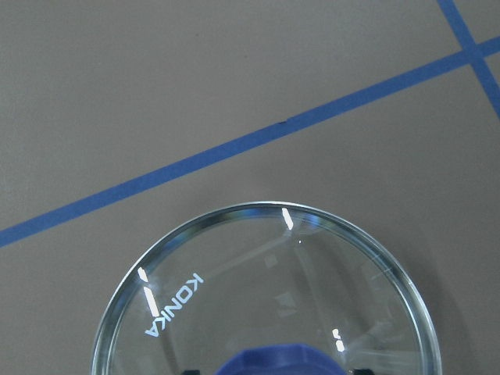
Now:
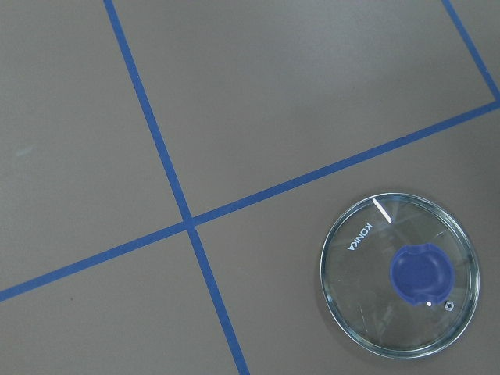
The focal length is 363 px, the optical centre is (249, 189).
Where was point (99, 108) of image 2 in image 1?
out of view
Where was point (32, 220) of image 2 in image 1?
out of view
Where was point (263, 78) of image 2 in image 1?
[44, 25]
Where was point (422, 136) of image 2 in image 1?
[317, 119]
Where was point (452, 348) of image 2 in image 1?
out of view
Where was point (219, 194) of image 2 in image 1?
out of view
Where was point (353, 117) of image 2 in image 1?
[194, 88]
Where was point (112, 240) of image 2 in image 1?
out of view
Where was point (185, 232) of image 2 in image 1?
out of view
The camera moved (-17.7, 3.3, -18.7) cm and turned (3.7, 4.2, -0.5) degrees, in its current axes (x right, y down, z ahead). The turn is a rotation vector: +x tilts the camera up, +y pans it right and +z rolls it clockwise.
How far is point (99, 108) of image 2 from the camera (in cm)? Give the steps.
Match in image 1: out of view, so can't triangulate
Estimated depth ~ 41.9 cm
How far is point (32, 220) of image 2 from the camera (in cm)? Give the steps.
Match in image 1: out of view, so can't triangulate
Estimated depth ~ 39.2 cm
